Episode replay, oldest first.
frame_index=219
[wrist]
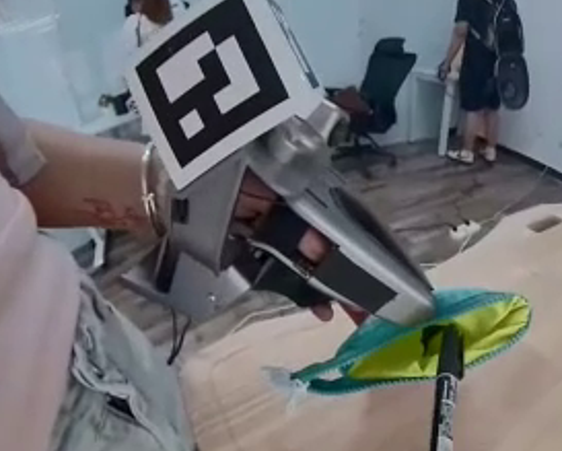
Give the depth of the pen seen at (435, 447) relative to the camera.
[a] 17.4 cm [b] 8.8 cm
[b] 8.8 cm
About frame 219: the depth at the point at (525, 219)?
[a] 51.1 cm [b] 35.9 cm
[a] 51.1 cm
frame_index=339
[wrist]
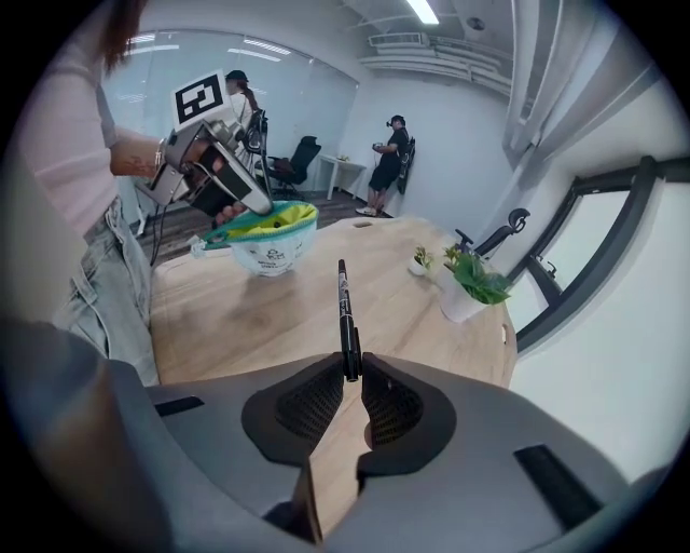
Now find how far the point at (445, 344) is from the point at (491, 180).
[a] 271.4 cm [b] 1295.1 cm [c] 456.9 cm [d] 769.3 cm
[a] 271.4 cm
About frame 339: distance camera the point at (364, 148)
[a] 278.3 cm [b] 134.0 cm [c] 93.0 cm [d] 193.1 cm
[a] 278.3 cm
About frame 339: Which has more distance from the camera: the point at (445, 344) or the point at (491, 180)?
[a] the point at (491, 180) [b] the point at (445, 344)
[a] the point at (491, 180)
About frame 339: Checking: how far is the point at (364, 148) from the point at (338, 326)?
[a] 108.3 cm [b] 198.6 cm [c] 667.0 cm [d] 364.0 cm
[d] 364.0 cm
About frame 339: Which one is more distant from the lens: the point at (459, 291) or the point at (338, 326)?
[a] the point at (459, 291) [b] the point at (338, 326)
[a] the point at (459, 291)
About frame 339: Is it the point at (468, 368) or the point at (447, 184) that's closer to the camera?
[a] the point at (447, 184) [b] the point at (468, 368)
[b] the point at (468, 368)
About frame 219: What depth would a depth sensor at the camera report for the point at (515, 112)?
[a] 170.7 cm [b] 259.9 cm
[b] 259.9 cm
